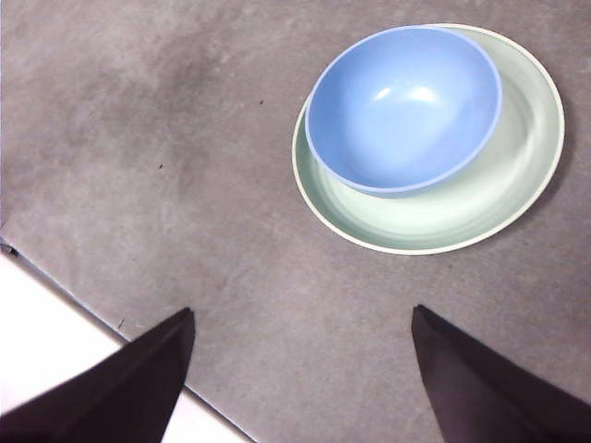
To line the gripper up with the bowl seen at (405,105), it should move 0.088 m to the right and 0.034 m up.
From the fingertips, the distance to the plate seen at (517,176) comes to 0.242 m.
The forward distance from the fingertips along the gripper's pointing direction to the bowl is 0.267 m.
